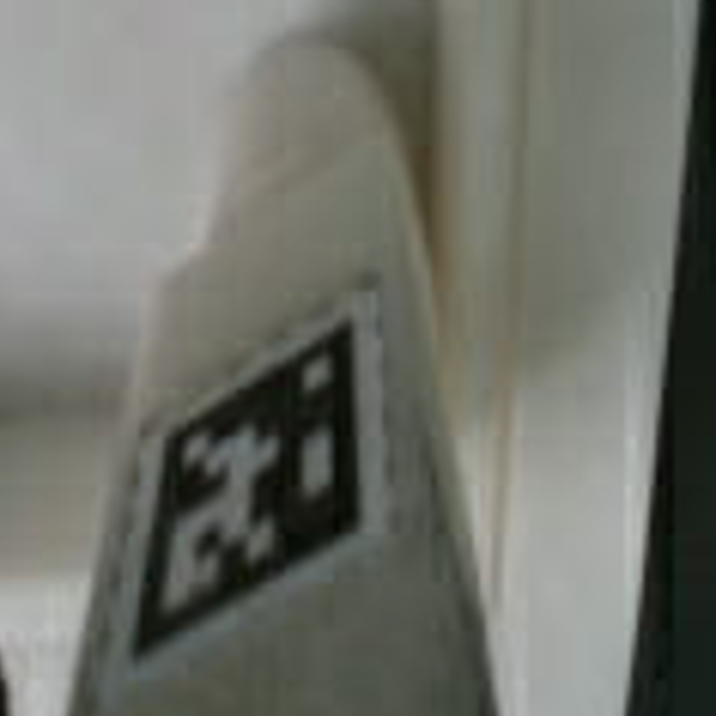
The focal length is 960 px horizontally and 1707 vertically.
Which is more close to camera, the point at x=100, y=282 or the point at x=373, y=197? Answer in a sentence.
Answer: Between the point at x=100, y=282 and the point at x=373, y=197, the one closer to the camera is the point at x=373, y=197.
Depth to the point at x=433, y=87, please. (Unit: cm) Answer in a sentence.
Answer: The distance between the lens and the point at x=433, y=87 is 14.7 cm.
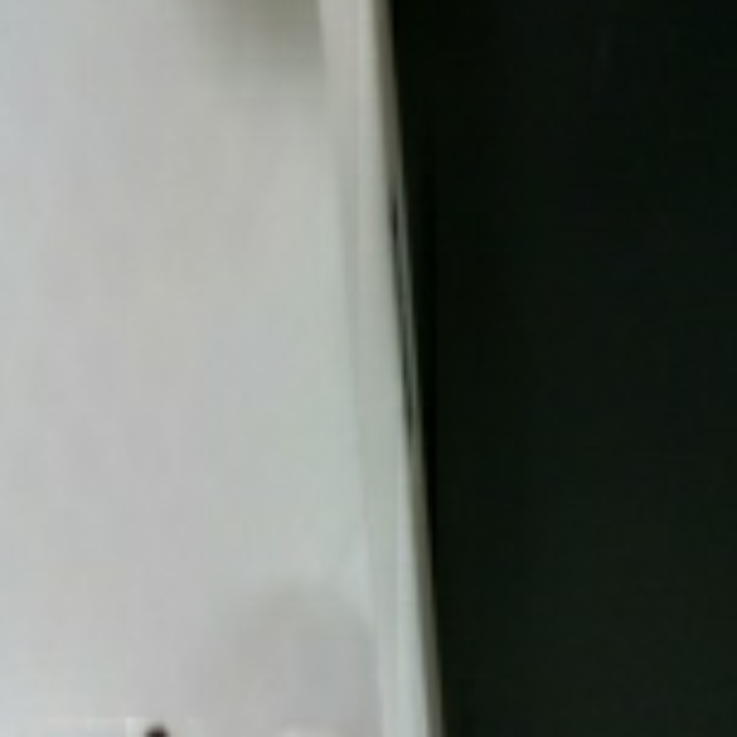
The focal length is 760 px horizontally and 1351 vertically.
Depth to the point at x=487, y=249, please. (Unit: cm) Answer in a sentence.
Answer: The distance between the lens and the point at x=487, y=249 is 12.7 cm.
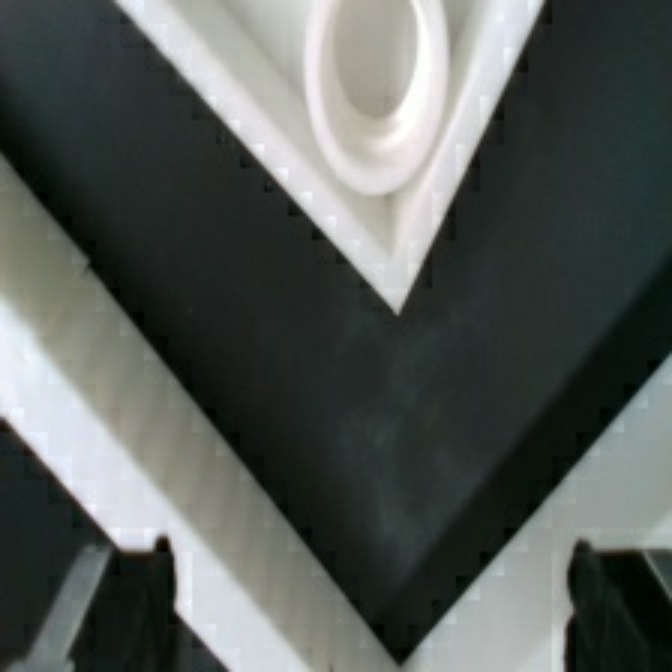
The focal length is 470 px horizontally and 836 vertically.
Depth to the point at x=484, y=538, please. (Unit: cm) Answer in a sentence.
Answer: The distance between the lens and the point at x=484, y=538 is 18.2 cm.
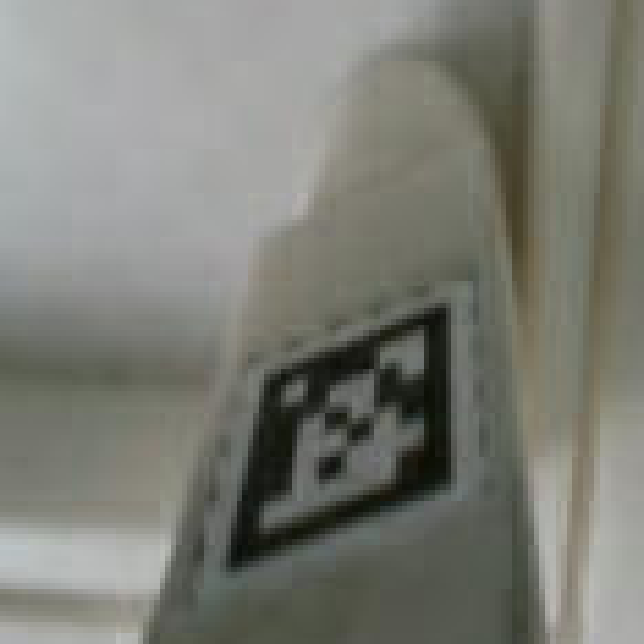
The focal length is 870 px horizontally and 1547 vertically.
Depth to the point at x=575, y=322, please. (Unit: cm) Answer in a sentence.
Answer: The distance between the lens and the point at x=575, y=322 is 11.5 cm.
